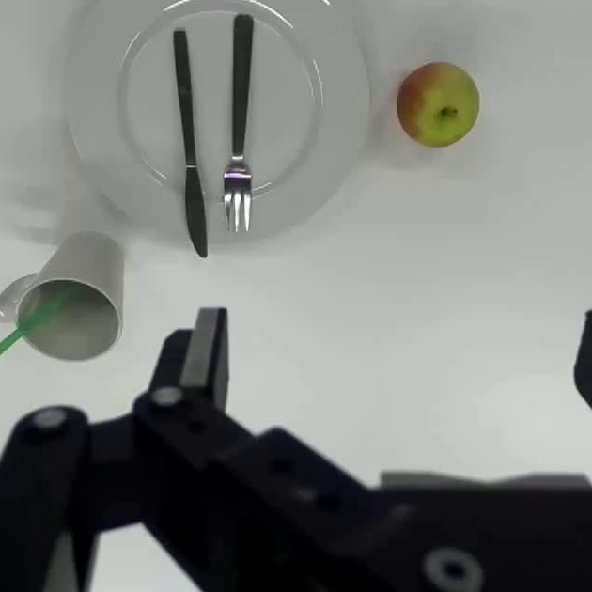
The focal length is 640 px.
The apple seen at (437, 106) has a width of 7 centimeters.
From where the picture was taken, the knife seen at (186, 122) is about 56 centimeters away.
